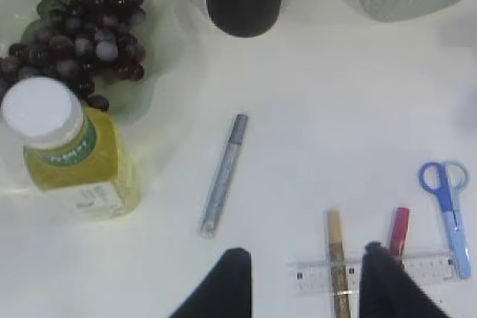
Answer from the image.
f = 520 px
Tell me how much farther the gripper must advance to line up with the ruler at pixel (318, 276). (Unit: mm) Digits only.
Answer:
311
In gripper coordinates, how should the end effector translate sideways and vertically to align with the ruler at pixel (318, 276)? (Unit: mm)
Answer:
15 right and 216 down
